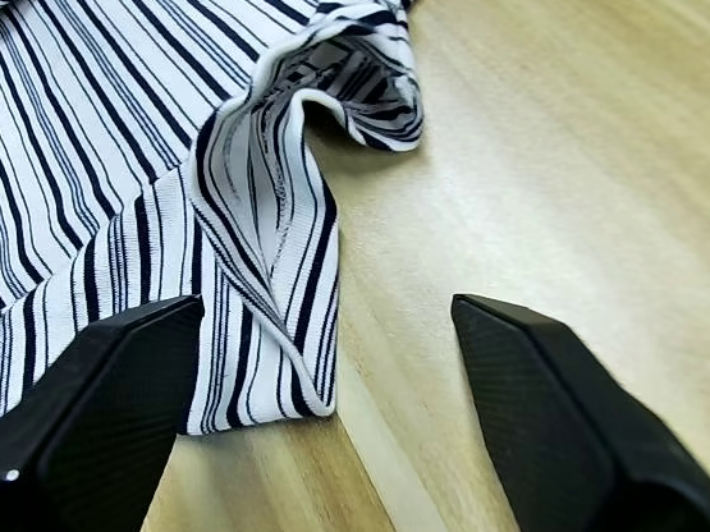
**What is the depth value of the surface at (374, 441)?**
3.9 inches

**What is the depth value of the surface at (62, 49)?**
7.4 inches

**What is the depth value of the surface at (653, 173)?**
4.0 inches

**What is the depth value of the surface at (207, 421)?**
4.3 inches

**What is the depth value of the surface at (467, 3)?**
5.2 inches

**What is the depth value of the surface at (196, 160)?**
4.1 inches

